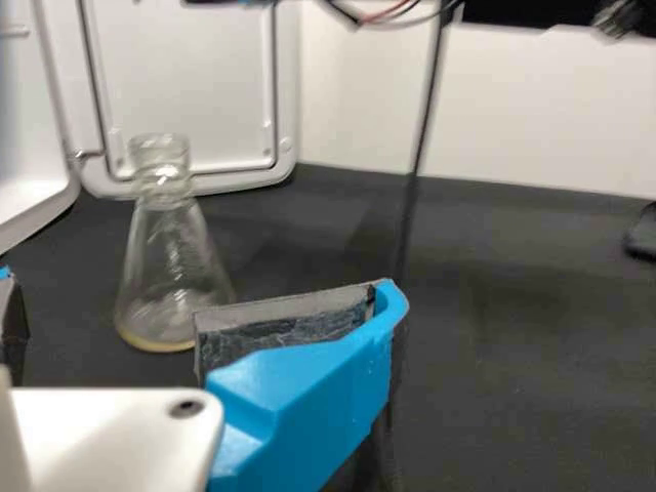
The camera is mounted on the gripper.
Query: Judging from the image, how far is the flask at <168, 247> from pixel <56, 183>, in centimetres?
Result: 31.4 cm.
Query: Please report the distance between the lens and the flask at <168, 247>. Answer in centimetres.
Result: 29.2 cm.
Query: If I drew a straight line from pixel <560, 42> to pixel <639, 195>, how long would it be, in centimetres?
Result: 23.5 cm.
Query: Of the two, pixel <455, 452> and pixel <639, 195>, which is closest to the camera?
Result: Pixel <455, 452>.
